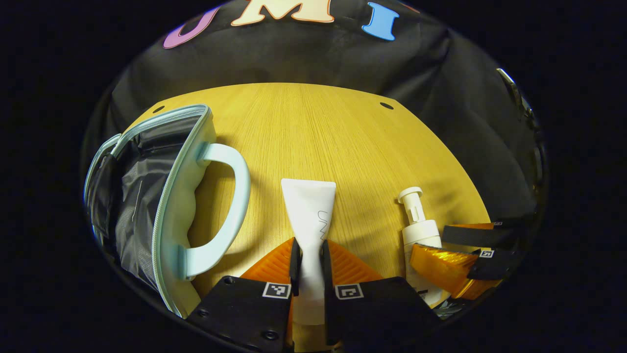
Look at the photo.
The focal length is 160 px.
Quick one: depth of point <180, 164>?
0.104 m

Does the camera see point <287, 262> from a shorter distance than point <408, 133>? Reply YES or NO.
YES

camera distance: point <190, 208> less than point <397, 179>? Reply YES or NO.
YES

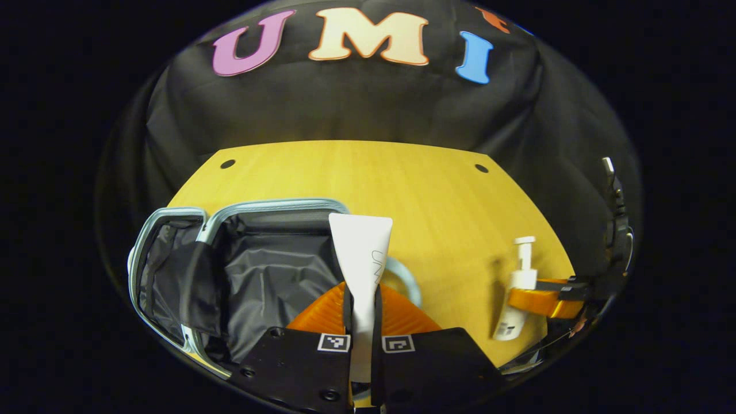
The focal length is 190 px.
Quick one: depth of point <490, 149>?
0.666 m

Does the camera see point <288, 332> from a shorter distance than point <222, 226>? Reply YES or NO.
YES

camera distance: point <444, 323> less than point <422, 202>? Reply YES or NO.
YES

